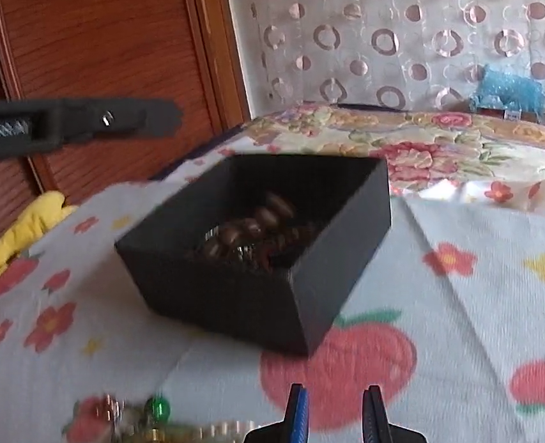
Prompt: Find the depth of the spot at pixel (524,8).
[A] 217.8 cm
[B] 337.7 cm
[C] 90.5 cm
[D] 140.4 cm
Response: D

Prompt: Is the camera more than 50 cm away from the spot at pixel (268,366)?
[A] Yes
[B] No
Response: B

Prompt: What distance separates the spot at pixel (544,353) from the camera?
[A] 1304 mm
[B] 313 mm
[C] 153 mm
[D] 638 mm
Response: C

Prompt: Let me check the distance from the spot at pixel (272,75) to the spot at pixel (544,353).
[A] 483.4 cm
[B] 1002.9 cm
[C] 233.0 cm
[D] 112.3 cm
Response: C

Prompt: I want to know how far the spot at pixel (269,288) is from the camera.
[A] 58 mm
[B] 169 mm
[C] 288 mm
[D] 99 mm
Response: B

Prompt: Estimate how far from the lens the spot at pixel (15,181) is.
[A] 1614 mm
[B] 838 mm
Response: B

